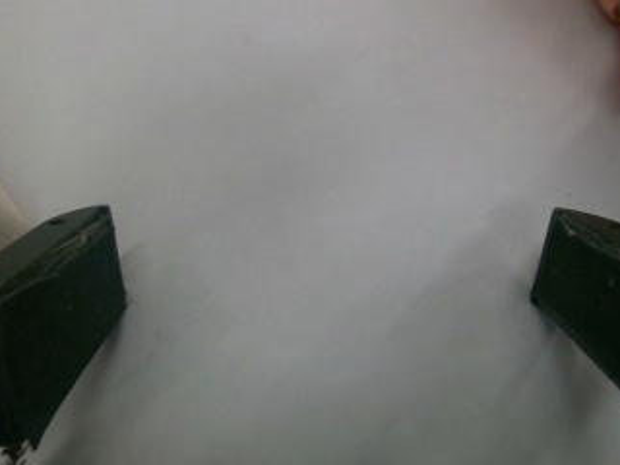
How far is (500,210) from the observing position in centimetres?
9.6

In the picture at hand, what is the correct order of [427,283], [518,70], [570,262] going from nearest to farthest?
[570,262], [427,283], [518,70]

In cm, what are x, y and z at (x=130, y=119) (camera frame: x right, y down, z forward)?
(-4.4, -2.8, 10.0)

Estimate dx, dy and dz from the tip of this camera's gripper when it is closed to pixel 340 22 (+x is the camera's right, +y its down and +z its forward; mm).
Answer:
(1, -70, 13)

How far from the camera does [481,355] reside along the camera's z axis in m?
0.09

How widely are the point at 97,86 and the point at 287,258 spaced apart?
0.213ft

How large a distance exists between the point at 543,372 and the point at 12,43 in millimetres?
150

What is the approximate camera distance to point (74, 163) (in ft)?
0.31

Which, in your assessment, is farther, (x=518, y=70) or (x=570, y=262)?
(x=518, y=70)

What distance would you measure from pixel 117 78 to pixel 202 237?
0.05 m

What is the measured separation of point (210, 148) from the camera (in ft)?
0.34

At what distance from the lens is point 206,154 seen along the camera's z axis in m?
0.10

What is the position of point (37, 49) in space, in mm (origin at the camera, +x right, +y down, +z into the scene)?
(-71, -48, 107)

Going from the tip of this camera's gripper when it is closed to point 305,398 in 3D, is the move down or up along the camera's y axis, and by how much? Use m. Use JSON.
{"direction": "down", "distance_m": 0.027}

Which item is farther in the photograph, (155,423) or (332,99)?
(332,99)

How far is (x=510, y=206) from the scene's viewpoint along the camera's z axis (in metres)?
0.10

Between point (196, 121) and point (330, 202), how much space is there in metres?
0.04

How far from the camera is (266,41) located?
0.396 feet

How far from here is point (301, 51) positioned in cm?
12.0

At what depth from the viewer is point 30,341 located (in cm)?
5.7

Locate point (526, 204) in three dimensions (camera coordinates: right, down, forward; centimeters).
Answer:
(4.9, -0.6, 9.7)

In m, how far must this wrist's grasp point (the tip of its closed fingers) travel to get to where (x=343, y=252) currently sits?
0.02

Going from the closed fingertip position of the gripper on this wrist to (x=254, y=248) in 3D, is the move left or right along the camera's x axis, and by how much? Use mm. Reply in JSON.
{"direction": "left", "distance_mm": 20}

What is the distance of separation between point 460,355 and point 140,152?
85 millimetres

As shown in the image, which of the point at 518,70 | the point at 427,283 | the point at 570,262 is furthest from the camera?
the point at 518,70

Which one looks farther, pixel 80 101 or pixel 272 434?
pixel 80 101

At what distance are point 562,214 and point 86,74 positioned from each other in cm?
11.4
